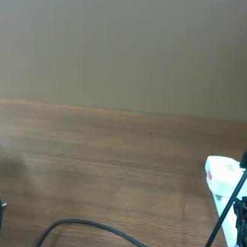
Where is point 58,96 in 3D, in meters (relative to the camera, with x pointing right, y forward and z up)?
(-0.170, 0.637, 0.071)

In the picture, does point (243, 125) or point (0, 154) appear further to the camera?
point (243, 125)

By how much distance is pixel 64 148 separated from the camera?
45.8 cm

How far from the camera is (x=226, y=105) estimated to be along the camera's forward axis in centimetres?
60.7

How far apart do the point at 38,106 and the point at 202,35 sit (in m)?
0.426

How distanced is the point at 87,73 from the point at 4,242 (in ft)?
1.370

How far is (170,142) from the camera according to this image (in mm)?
511

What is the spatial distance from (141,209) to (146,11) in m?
0.407

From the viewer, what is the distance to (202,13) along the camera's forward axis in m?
0.517

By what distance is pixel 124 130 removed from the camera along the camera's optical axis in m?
0.544

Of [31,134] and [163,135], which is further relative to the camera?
[163,135]

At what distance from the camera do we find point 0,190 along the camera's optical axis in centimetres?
35.2

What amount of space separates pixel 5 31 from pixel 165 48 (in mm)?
380

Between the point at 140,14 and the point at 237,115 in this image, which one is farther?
the point at 237,115

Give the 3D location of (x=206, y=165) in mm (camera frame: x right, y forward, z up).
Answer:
(139, 412, -69)

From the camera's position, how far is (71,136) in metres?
0.503

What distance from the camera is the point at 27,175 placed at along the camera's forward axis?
1.263 ft
